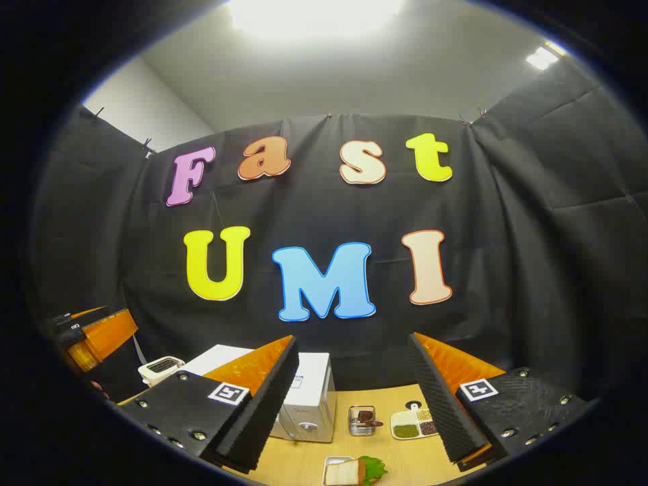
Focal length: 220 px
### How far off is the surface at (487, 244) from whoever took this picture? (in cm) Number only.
65.6

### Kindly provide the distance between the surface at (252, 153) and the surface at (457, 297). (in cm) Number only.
105.9

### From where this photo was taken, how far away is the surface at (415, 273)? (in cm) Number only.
70.4

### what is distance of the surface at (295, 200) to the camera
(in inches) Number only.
30.9

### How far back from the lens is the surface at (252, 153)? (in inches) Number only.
32.8

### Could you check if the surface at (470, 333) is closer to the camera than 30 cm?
Nope

